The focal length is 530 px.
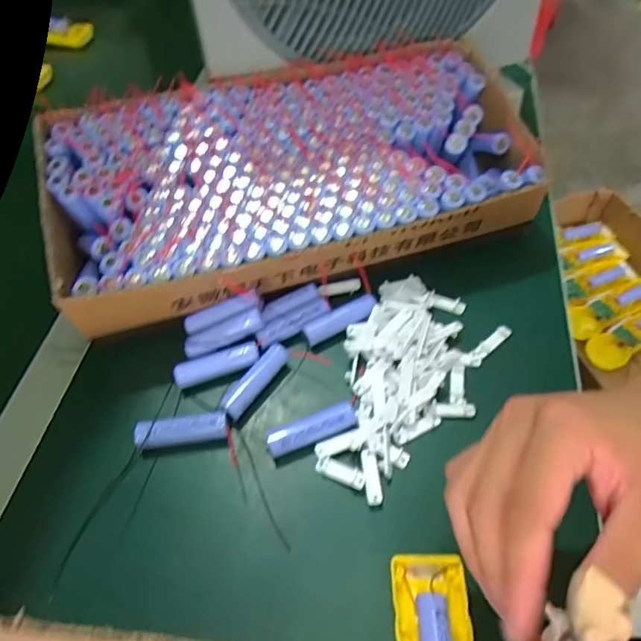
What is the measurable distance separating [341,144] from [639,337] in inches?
20.71

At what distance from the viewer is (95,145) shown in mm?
466

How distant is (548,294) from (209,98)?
36.2 centimetres

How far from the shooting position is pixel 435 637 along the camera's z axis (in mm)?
280

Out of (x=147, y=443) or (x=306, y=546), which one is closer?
(x=306, y=546)

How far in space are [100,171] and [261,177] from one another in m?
0.137

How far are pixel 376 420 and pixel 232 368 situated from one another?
11.9cm

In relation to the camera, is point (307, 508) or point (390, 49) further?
point (390, 49)

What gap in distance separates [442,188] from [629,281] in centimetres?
52.4

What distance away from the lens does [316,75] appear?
0.516 meters

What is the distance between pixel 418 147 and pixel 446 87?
86mm

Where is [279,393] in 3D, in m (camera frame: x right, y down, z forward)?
(-0.032, 0.057, 0.415)

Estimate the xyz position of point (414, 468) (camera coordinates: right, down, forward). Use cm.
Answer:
(6.5, 10.3, 37.0)

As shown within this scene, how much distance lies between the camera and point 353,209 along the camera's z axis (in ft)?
1.434

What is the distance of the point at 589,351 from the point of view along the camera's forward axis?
2.413 ft

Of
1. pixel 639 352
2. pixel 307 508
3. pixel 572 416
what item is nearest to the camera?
pixel 572 416

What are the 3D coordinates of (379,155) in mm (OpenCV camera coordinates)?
(53, -150, 481)

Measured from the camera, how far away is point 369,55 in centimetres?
52.8

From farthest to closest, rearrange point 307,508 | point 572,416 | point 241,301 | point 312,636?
1. point 241,301
2. point 307,508
3. point 312,636
4. point 572,416

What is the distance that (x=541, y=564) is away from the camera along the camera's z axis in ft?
0.669

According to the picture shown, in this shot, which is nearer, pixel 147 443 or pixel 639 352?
pixel 147 443

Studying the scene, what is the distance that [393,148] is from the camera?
1.562 feet

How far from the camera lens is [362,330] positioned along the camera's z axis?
0.431 meters
